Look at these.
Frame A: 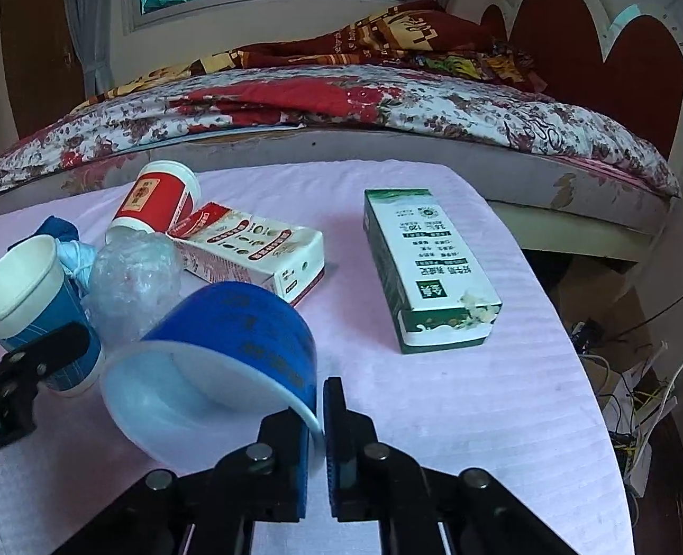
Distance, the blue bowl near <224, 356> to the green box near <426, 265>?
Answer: 127 mm
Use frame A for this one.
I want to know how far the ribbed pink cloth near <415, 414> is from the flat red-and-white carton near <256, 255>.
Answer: 127 mm
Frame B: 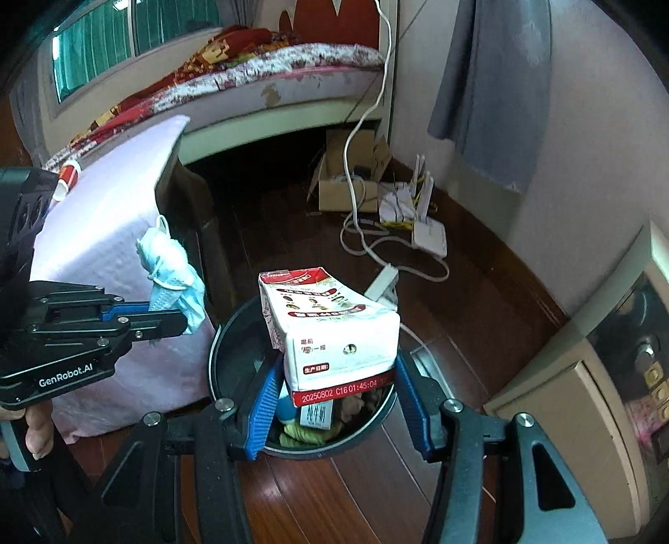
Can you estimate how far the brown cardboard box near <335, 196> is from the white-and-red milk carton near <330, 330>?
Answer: 778 mm
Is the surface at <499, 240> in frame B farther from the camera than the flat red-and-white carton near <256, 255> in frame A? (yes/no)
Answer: yes
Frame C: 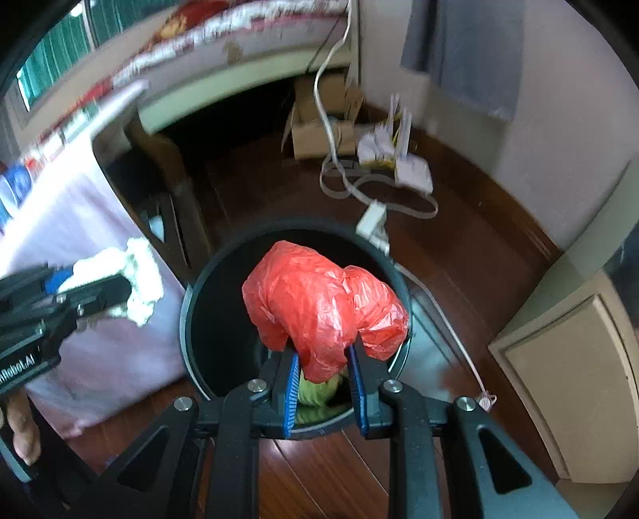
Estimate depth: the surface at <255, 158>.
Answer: 774 mm
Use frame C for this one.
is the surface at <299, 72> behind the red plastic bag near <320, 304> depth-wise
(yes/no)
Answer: yes
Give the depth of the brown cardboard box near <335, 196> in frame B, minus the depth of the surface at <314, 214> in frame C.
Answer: 184 mm
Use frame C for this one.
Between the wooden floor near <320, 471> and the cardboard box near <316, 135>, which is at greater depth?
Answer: the cardboard box
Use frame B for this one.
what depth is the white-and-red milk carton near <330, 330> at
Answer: 97 mm
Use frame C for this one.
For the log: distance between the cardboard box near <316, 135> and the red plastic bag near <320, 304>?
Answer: 725 mm
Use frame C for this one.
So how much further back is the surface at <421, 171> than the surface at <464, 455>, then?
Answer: 588 mm
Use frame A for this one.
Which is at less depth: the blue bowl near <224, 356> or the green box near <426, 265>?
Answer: the blue bowl
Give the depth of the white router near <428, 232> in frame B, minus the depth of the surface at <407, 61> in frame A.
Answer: -296 mm
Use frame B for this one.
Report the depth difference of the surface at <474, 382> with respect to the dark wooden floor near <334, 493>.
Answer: 128 mm
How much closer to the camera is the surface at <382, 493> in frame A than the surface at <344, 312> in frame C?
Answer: 39 mm
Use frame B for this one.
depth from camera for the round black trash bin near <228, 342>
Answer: 328 mm
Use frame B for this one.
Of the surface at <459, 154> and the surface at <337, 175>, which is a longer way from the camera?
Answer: the surface at <337, 175>
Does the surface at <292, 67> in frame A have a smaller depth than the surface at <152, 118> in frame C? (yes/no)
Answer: no
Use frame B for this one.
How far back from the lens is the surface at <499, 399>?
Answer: 403 mm
